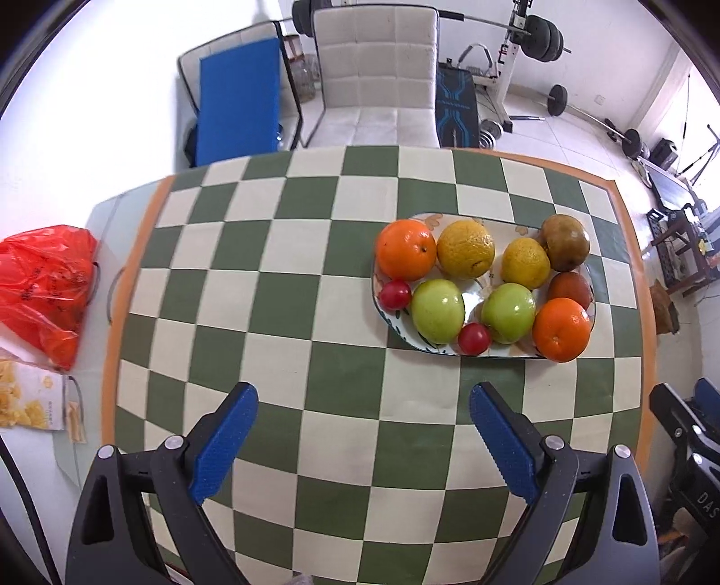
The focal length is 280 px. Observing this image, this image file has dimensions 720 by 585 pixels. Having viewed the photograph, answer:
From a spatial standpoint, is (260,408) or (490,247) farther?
(260,408)

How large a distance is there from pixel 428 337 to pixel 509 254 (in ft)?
0.410

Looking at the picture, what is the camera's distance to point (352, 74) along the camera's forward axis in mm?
700

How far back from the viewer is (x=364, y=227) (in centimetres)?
32.7

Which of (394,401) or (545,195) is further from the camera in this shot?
(545,195)

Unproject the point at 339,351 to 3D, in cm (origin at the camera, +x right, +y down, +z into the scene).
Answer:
(-2.4, 4.8, 28.8)

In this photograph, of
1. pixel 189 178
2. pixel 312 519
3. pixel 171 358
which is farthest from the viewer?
pixel 189 178

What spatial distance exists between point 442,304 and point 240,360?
228mm

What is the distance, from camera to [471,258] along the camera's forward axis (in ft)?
0.793

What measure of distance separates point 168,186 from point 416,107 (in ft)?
2.777

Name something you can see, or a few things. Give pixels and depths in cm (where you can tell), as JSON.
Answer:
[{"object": "pale printed packet", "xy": [32, 400]}, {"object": "crumpled red plastic bag", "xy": [45, 288]}, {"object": "worktop", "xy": [288, 288], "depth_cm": 31.2}, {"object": "cream padded chair", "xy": [375, 76], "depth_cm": 70.1}]

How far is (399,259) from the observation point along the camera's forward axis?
9.85 inches

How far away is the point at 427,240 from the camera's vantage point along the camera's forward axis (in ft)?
0.832

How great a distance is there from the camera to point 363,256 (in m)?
0.316

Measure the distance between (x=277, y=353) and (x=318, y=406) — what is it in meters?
0.073

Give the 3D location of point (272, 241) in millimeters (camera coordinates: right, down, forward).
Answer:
(-115, -81, 332)

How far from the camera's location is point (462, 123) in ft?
3.700

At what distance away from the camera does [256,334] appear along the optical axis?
300mm
